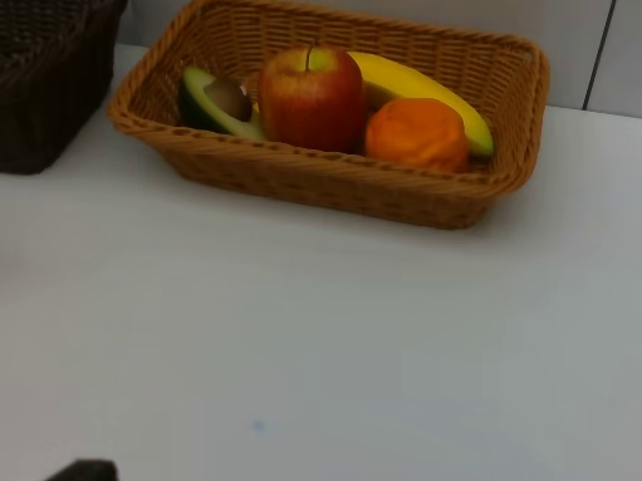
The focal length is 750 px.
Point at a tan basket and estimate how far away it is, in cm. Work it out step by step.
Pixel: (328, 190)
Opposite edges: (127, 75), (539, 142)
Size in pixels = √((539 − 127)² + (142 − 75)²) = 417 px
Real size ≈ 29.5 cm
Depth = focal length × real size ÷ size in pixels = 750 × 29.5 ÷ 417 = 53.1 cm
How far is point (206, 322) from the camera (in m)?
0.489
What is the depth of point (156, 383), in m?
0.454
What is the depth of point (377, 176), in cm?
49.7
